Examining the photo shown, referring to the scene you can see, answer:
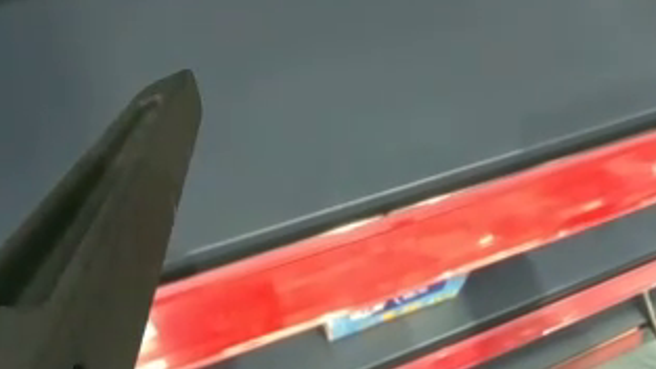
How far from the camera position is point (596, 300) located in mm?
725

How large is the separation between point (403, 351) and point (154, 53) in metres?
0.454

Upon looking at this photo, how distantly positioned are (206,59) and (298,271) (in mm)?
105

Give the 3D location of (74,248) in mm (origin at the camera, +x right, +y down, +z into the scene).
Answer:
(-32, 8, 94)

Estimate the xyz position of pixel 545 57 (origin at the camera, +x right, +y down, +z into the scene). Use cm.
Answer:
(10.5, -6.1, 31.7)

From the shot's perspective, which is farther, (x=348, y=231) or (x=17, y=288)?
(x=348, y=231)

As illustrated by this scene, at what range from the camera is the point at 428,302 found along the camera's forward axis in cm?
69.3

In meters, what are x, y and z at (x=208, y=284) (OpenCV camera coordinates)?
(-0.044, 0.037, 0.270)

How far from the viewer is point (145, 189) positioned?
0.109 meters

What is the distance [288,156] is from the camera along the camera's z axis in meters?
0.295

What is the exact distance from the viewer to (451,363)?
693mm

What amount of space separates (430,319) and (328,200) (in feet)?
1.432

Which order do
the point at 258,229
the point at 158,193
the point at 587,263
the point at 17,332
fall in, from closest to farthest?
the point at 17,332 < the point at 158,193 < the point at 258,229 < the point at 587,263

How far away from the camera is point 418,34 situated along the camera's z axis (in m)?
0.320

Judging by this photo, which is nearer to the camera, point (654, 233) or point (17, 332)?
point (17, 332)

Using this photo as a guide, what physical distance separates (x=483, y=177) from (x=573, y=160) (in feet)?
0.139

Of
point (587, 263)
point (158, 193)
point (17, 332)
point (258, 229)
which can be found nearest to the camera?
point (17, 332)

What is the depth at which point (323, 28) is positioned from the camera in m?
0.320

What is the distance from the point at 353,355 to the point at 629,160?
43.2cm

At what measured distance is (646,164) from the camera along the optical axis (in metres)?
0.306

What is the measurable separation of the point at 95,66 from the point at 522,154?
0.628ft

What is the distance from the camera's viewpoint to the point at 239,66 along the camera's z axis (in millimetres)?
312

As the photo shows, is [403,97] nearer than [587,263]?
Yes
